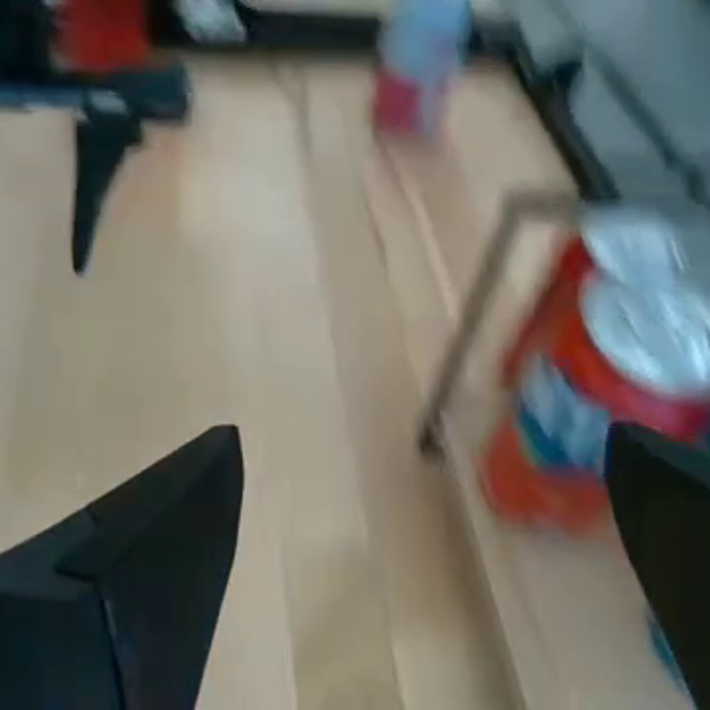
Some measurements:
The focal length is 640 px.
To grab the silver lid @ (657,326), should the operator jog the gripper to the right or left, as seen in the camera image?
Right.
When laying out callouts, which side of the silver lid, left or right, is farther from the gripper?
Right.
